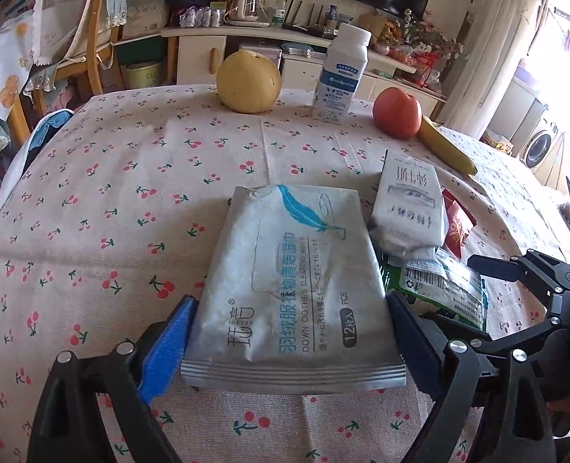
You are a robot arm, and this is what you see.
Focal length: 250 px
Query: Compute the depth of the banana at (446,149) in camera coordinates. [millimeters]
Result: 296 millimeters
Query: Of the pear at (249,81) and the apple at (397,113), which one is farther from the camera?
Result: the apple
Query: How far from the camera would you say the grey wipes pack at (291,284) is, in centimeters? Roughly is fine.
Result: 12 centimeters
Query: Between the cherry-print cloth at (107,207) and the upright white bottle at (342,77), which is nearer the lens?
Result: the cherry-print cloth
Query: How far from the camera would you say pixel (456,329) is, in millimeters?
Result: 115 millimeters
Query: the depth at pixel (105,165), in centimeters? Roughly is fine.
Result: 18 centimeters
